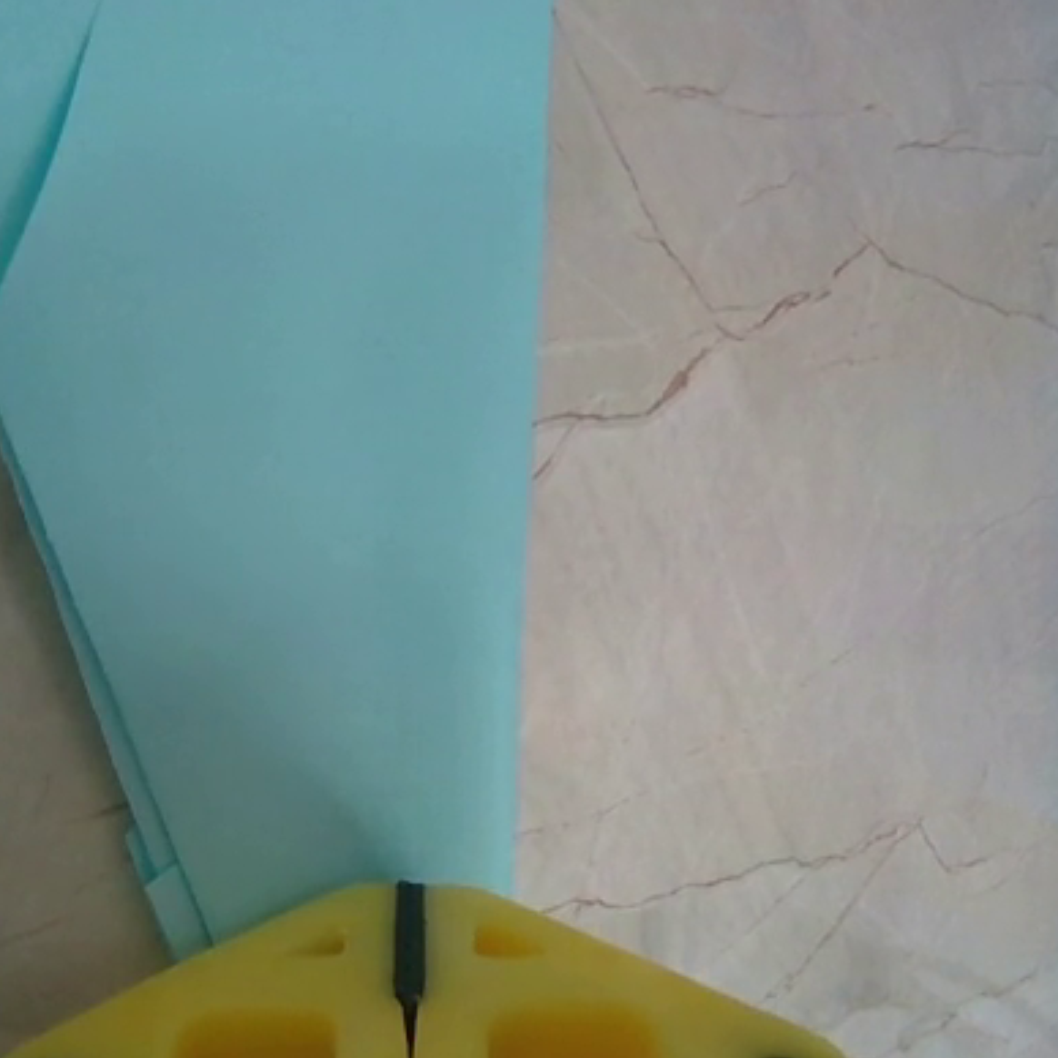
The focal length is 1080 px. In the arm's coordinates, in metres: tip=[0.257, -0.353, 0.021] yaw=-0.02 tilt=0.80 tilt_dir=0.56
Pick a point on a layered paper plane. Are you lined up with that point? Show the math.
Layered paper plane: pixel (282, 432)
Where the gripper would land if it went straight down: (379, 933)
Error right in the image: about -0.013 m
Error up in the image: about 0.045 m
Image right, in the arm's axes = (cos(yaw), sin(yaw)) = (cos(-0.02), sin(-0.02)) = (1.000, -0.020)
Image up, in the arm's axes = (-sin(yaw), cos(yaw)) = (0.020, 1.000)
Move = error right * image right + error up * image up = -0.013 * (1.000, -0.020) + 0.045 * (0.020, 1.000) = (-0.012, 0.045) m
Target = tip + move = (0.257, -0.353) + (-0.012, 0.045) = (0.245, -0.308) m
Distance to move = sqrt((-0.012)^2 + 0.045^2) = 0.047 m
Lined up (within 0.02 m)? 0.047 >= 0.02, so no
